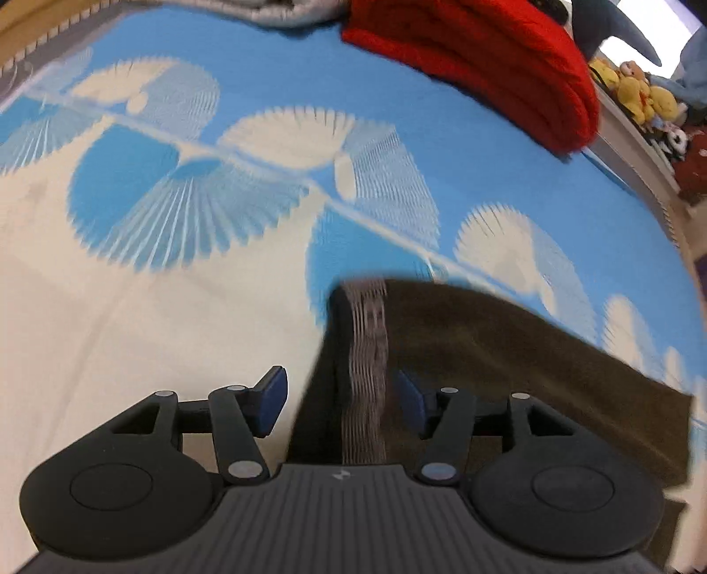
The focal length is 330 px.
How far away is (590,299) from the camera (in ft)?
1.353

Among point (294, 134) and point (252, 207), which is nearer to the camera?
point (252, 207)

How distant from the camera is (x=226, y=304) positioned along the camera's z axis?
10.07 inches

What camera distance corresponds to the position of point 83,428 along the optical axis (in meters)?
0.181

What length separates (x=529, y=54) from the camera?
394mm

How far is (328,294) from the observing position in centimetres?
28.6

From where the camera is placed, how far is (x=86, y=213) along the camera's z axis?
244mm

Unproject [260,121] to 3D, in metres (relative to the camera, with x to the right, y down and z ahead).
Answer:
(-0.098, -0.209, 0.348)

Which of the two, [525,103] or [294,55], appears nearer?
[294,55]

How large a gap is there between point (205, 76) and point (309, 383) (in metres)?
0.431

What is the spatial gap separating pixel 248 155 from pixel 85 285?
211 millimetres

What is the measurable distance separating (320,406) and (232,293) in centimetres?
11.5

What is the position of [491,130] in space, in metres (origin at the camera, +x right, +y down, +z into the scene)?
(0.272, -0.305, 0.508)

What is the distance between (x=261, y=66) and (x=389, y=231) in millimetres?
338

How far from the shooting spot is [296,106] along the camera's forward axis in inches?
14.83

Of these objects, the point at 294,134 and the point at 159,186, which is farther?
the point at 294,134

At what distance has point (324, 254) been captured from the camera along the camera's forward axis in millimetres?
300
